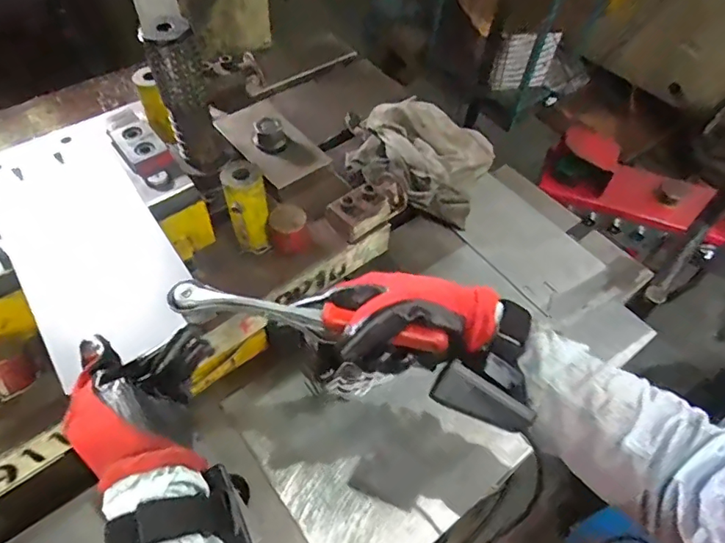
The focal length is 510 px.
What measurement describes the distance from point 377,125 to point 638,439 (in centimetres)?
60.5

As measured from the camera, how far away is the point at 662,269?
3.734 ft

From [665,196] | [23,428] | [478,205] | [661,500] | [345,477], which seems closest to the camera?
[661,500]

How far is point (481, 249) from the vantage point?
0.75m

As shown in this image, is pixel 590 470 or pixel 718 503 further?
pixel 590 470

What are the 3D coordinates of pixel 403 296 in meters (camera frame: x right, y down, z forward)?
(0.029, 0.018, 0.362)

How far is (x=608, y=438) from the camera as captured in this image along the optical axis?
35.5 centimetres

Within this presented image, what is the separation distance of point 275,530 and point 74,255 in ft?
1.11

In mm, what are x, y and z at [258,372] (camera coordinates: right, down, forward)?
(-123, 119, 601)

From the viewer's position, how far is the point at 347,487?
542 millimetres

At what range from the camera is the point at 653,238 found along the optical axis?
47.73 inches

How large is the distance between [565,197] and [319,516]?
99.4cm

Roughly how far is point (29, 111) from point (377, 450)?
1.21 metres

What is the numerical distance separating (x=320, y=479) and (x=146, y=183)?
354mm

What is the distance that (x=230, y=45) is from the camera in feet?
3.30

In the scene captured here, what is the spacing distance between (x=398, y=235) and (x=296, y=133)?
0.739 feet

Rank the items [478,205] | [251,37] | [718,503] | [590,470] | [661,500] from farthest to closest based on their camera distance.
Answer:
[251,37] → [478,205] → [590,470] → [661,500] → [718,503]

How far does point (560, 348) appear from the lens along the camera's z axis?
1.241 feet

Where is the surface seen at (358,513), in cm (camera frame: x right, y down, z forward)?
(-0.5, 25.3, 53.2)

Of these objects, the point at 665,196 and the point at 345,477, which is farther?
the point at 665,196

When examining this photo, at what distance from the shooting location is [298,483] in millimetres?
540

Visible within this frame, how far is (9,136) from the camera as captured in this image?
1181mm

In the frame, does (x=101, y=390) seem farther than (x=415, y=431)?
No
